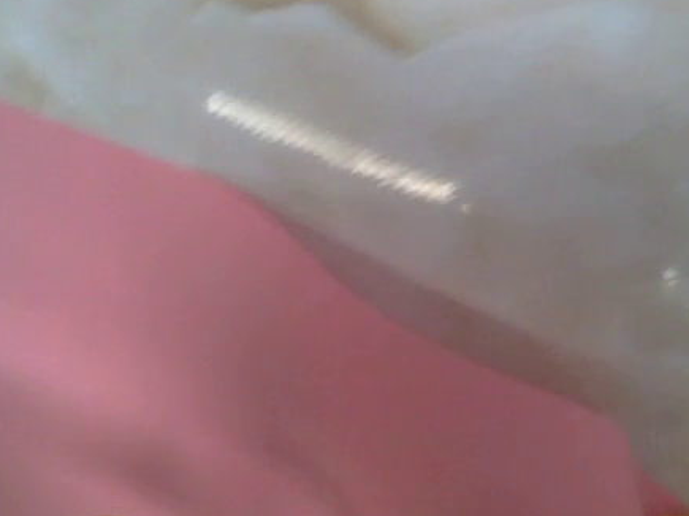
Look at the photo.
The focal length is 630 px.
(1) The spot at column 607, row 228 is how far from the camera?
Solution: 8.6 cm
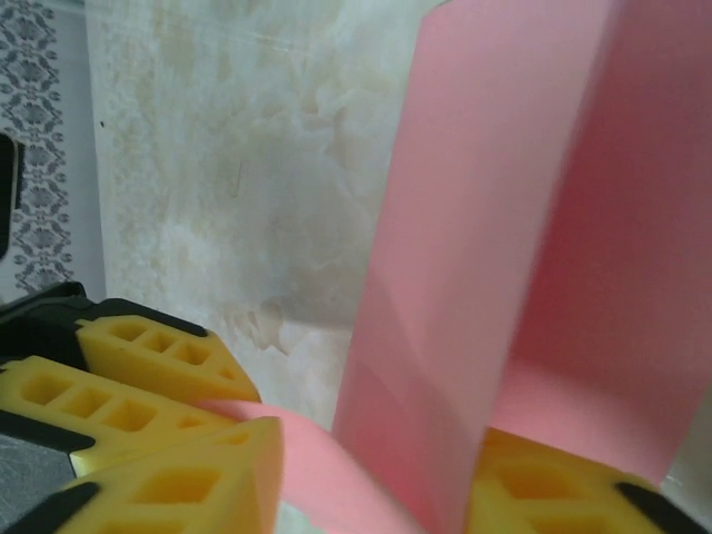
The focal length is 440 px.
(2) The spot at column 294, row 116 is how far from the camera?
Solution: 18.9 cm
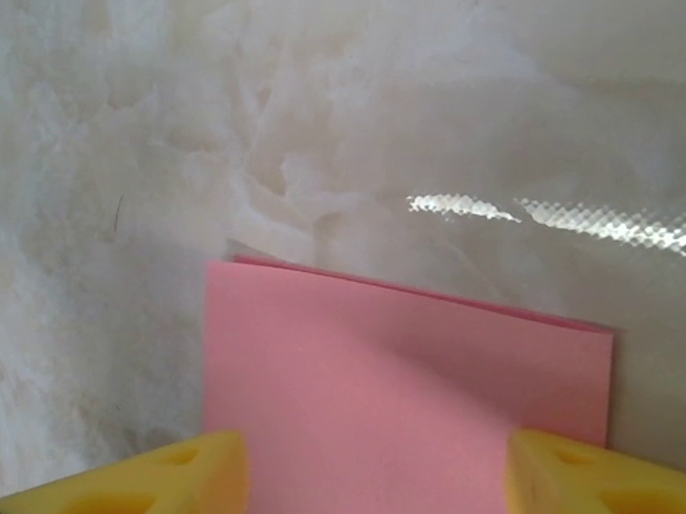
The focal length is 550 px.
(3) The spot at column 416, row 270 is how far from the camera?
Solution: 10.3 cm
